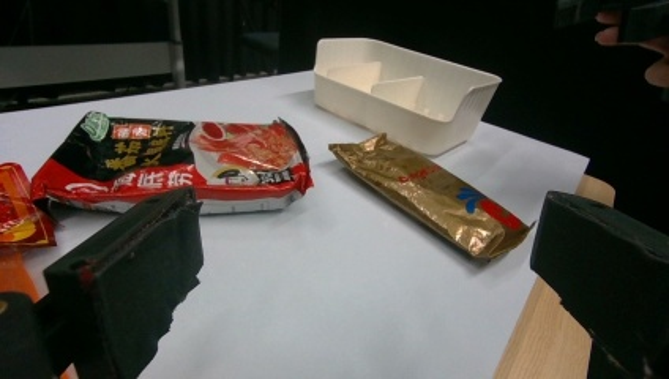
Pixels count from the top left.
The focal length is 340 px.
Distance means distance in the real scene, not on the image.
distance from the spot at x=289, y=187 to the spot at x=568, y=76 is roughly 717 mm
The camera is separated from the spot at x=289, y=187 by 265 mm.
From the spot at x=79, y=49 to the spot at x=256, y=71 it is 1370 mm.
